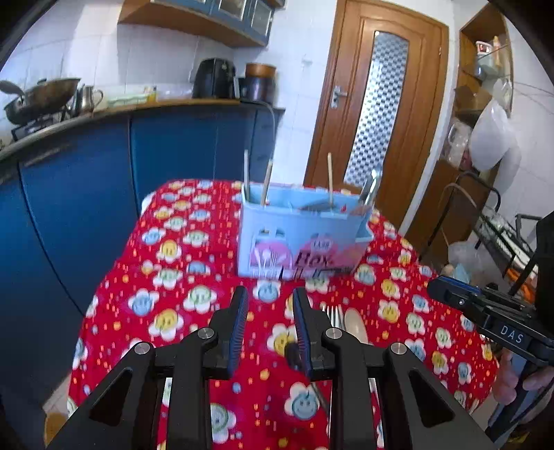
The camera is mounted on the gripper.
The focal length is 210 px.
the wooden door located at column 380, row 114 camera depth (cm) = 118.9
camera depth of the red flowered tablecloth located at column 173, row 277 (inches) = 10.3
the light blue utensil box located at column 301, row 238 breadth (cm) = 12.7
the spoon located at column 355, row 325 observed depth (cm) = 22.9
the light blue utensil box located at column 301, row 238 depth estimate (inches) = 10.1
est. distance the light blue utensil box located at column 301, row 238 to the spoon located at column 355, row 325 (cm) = 12.7
